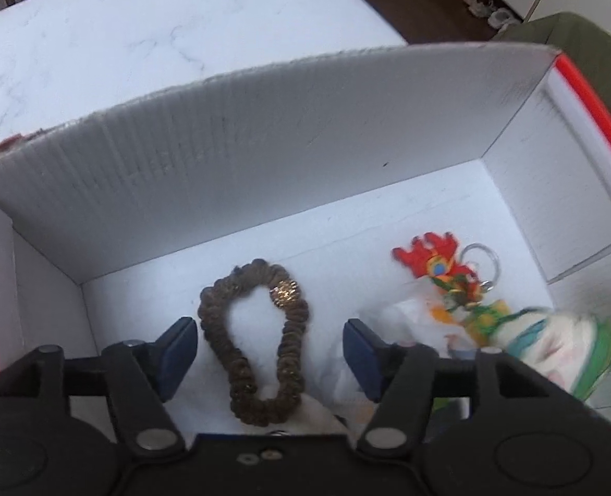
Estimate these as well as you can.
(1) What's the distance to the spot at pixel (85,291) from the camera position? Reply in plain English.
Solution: Close to 7.2 inches.
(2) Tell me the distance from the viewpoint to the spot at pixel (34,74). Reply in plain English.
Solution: Somewhere near 9.2 inches.
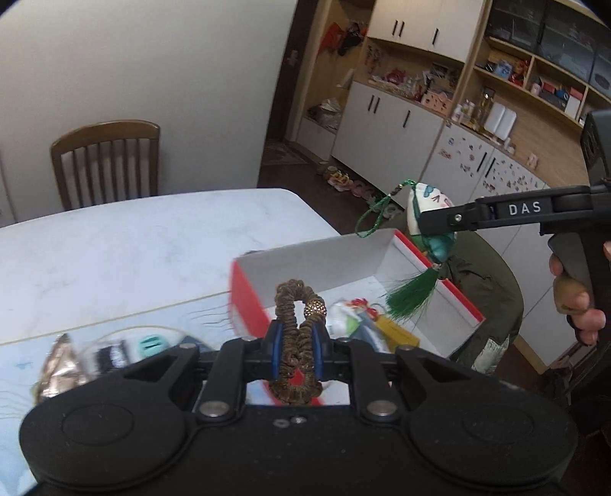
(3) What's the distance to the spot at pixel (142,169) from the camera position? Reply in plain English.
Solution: Close to 38.4 inches.
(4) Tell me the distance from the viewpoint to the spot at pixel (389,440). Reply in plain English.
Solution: Somewhere near 1.9 inches.
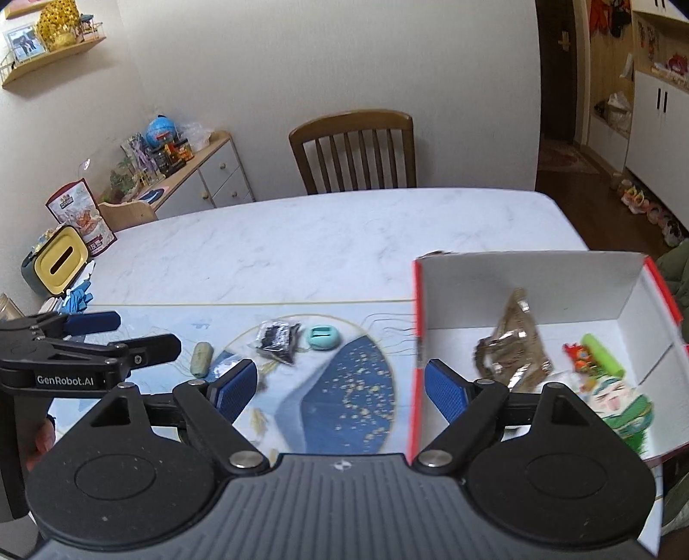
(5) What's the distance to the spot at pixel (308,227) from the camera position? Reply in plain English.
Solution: Close to 22.6 inches.
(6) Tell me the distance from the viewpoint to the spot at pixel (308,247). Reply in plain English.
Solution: Somewhere near 20.9 inches.
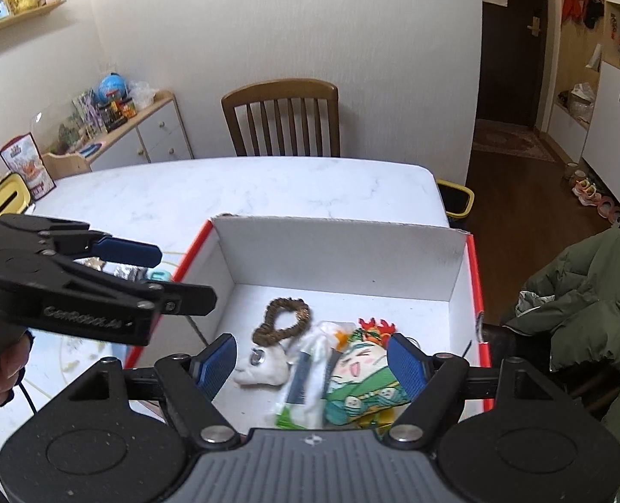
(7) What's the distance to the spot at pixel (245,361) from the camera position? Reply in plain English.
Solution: Close to 12.1 inches.
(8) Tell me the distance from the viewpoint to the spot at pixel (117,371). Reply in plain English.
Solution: Somewhere near 2.9 inches.
